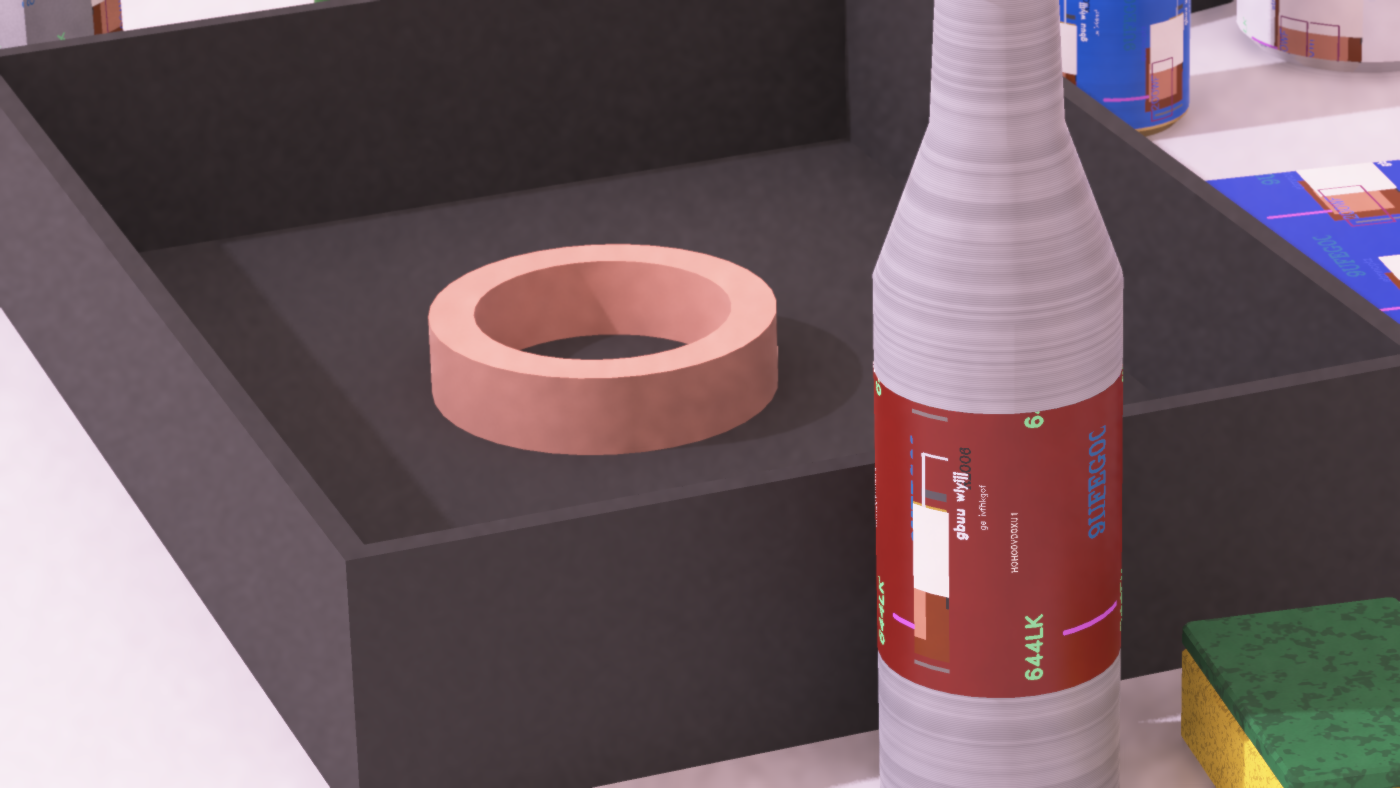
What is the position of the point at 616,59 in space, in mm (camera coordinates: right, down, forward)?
(-27, -109, 1639)

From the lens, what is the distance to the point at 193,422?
53.07 inches

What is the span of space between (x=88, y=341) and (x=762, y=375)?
0.642 ft

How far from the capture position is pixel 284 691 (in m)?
1.30

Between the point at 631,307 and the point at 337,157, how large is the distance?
13.9cm

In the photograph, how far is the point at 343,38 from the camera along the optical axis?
5.253 ft

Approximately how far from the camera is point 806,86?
1668mm

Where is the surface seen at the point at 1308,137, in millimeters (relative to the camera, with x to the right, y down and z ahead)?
(202, -85, 1677)

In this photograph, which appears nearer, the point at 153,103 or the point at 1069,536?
the point at 1069,536

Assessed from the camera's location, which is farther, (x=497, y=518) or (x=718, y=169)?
(x=718, y=169)

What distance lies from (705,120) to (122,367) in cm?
30.1

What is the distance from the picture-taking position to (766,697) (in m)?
1.28

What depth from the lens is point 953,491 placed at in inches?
47.31

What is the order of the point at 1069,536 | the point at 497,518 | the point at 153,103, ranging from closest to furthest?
the point at 1069,536
the point at 497,518
the point at 153,103

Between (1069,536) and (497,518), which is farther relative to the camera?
(497,518)

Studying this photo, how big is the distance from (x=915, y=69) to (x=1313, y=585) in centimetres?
33.7

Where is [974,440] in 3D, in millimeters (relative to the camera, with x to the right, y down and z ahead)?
(65, 11, 1194)

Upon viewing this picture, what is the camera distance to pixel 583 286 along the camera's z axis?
60.00 inches

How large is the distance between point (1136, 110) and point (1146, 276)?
21.2 centimetres

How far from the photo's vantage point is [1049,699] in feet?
4.01

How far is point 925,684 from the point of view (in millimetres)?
1227

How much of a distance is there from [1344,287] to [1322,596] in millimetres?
89

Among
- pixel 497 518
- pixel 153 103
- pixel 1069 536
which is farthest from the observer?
pixel 153 103
